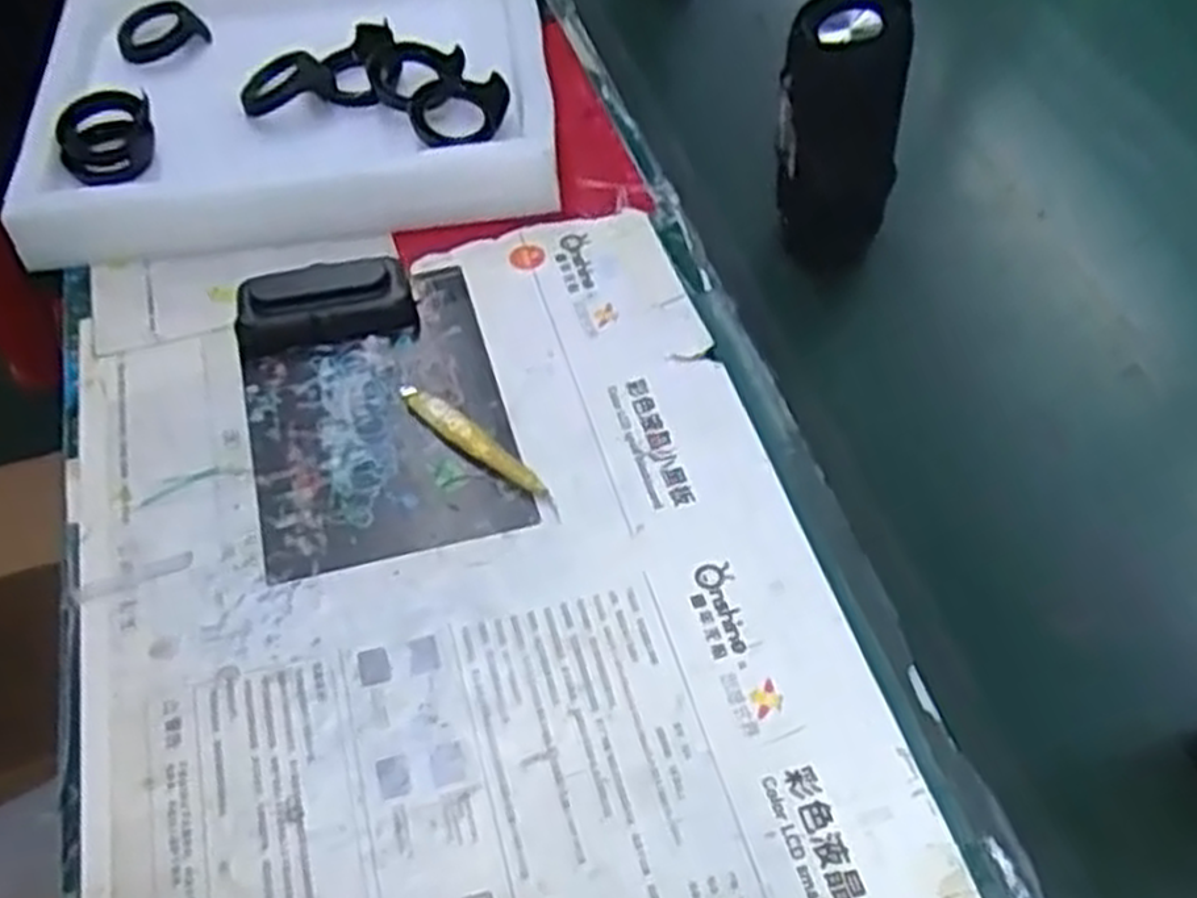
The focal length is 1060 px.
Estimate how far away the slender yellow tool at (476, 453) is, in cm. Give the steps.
Edge pixels: (400, 389), (552, 505)
Real size parallel to the image plane ≈ 10.7 cm
Size in the image = √((552 − 400)² + (505 − 389)²) = 191 px
Distance from the camera = focal length × real size ÷ size in the image = 1060 × 10.7 ÷ 191 = 59.4 cm
